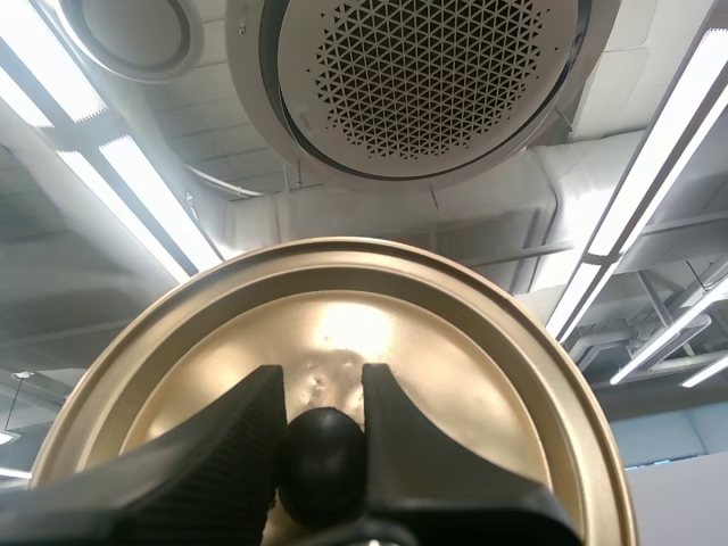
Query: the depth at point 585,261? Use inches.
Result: 83in
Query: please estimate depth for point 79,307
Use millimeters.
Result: 2206mm
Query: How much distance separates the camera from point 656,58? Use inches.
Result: 74in
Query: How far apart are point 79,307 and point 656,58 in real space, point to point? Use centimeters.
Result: 293cm
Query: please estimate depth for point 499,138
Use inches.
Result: 59in
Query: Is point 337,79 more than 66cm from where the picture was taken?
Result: Yes
